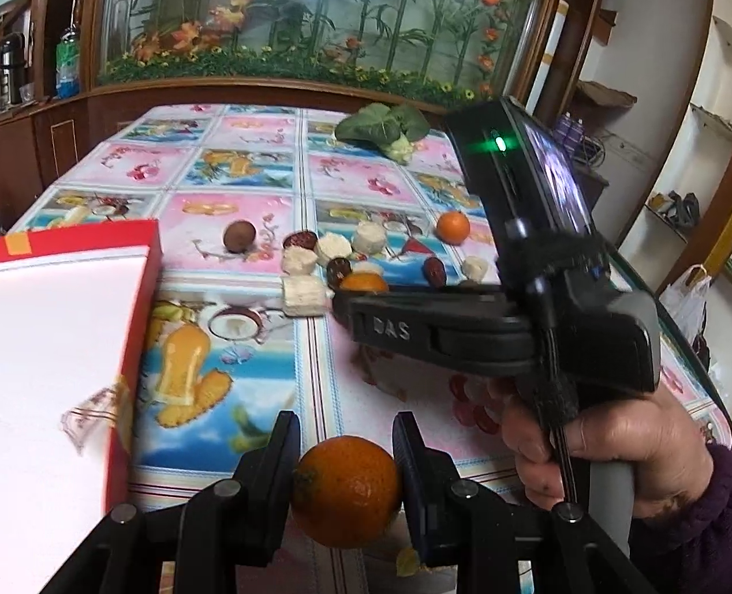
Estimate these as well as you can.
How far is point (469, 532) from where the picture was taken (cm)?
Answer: The camera is 6.0 centimetres from point (469, 532).
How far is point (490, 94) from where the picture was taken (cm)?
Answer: The camera is 133.0 centimetres from point (490, 94).
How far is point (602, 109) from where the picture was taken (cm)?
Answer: The camera is 133.9 centimetres from point (602, 109).
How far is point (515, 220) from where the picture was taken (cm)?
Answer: The camera is 10.9 centimetres from point (515, 220).
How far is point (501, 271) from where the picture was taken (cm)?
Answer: The camera is 11.2 centimetres from point (501, 271).
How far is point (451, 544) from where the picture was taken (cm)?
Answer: The camera is 6.1 centimetres from point (451, 544).
